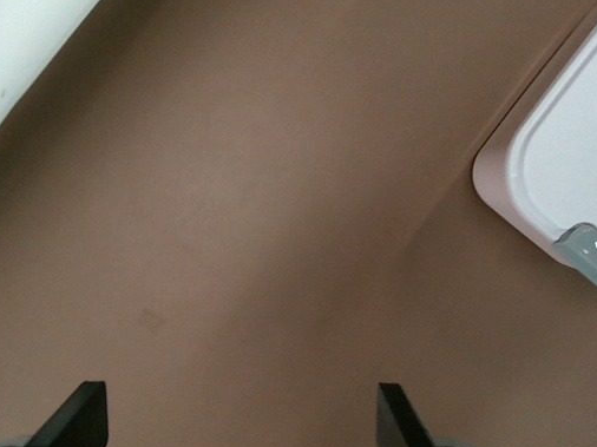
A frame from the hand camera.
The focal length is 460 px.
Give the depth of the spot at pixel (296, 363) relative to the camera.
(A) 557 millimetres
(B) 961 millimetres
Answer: A
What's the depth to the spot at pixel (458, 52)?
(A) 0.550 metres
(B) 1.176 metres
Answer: A
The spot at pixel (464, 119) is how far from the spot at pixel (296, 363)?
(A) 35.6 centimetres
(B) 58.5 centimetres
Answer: A
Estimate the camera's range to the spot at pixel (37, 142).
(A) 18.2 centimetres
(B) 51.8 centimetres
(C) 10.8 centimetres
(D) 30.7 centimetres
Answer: B
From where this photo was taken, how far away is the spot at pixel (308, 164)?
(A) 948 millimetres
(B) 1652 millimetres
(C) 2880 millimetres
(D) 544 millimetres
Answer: D
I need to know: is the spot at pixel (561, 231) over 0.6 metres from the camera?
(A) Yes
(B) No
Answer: B
